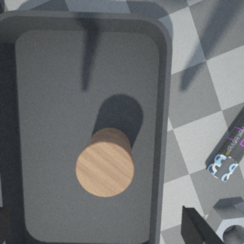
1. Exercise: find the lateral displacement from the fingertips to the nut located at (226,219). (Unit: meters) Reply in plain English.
The TCP must translate sideways to align with the nut located at (226,219), by 0.115 meters right.
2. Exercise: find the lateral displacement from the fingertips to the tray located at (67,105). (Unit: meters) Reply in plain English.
The TCP must translate sideways to align with the tray located at (67,105), by 0.039 meters left.
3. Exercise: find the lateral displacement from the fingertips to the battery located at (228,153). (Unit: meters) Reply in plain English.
The TCP must translate sideways to align with the battery located at (228,153), by 0.113 meters right.
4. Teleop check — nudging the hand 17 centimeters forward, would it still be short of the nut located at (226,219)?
Nope
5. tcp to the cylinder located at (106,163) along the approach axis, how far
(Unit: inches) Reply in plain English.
The approach depth from the fingertips to the cylinder located at (106,163) is about 1.9 inches.
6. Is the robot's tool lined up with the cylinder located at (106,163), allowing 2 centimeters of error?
Yep
